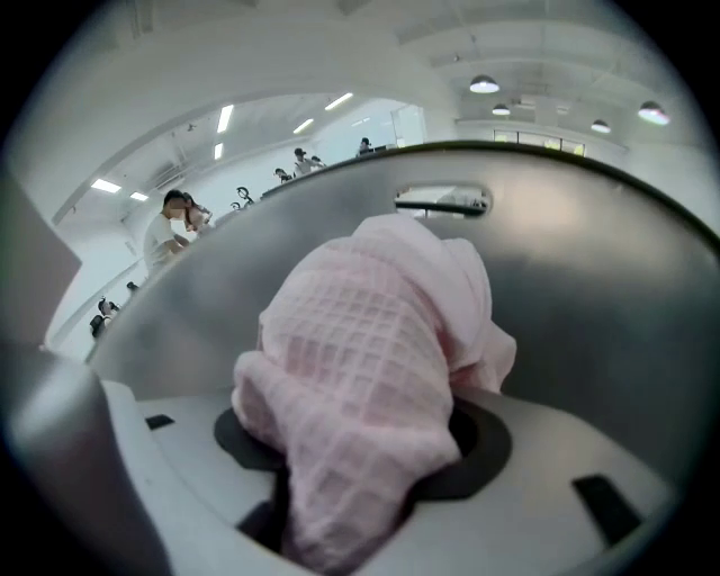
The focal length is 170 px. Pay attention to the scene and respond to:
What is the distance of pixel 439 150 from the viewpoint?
0.437 meters

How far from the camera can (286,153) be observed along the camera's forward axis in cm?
489.7

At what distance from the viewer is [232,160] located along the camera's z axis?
392.8 cm

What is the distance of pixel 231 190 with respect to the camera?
13.906ft

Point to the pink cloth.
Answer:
(370, 336)

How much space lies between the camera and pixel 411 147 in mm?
490

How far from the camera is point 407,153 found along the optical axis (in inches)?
19.99

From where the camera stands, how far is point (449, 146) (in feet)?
1.352

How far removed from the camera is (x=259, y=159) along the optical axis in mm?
4454
